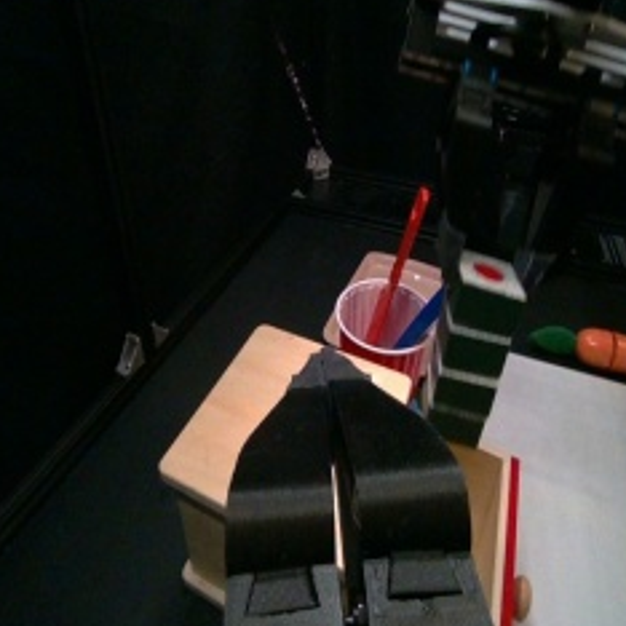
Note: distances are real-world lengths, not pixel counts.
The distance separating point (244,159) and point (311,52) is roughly 33.4 cm.
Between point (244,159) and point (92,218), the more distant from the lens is point (244,159).
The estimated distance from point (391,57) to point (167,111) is 63.3 cm.
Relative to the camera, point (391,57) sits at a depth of 95.5 cm.
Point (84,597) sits 32.4 cm from the camera.
